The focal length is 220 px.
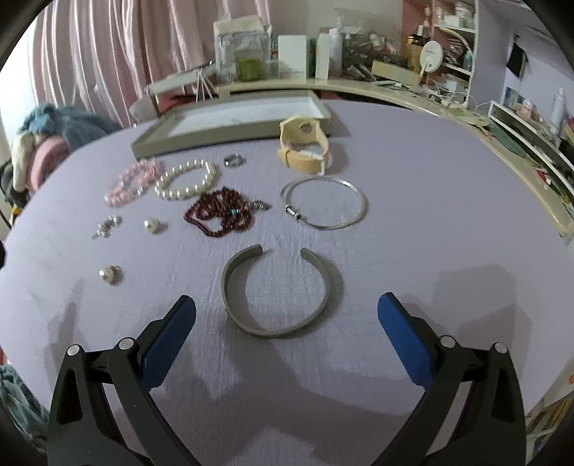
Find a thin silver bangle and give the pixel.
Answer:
(324,202)

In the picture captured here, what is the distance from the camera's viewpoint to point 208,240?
0.541 feet

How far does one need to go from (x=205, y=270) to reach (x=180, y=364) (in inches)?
2.66

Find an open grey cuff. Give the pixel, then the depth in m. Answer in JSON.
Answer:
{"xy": [278, 292], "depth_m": 0.135}

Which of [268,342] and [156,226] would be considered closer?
[268,342]

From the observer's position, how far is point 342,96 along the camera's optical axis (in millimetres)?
655

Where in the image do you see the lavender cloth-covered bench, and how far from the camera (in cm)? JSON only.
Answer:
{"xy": [412, 222], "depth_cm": 17.1}

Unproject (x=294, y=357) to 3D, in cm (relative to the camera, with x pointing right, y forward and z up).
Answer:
(0.5, 10.7, -6.8)

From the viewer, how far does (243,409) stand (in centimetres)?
8.7

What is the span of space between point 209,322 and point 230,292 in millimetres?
24

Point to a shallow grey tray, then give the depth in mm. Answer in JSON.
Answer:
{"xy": [201, 138], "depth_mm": 263}

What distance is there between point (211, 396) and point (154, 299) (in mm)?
78

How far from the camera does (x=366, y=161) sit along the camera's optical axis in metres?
0.236

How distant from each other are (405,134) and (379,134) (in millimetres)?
59

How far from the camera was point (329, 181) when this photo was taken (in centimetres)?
20.9

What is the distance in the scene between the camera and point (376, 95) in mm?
583

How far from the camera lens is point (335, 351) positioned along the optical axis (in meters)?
0.109

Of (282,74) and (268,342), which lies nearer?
(268,342)

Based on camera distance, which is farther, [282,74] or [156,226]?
[282,74]

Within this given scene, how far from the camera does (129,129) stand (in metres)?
0.417

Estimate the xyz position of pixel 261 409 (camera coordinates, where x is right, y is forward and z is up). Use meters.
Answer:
(-0.013, 0.087, -0.092)
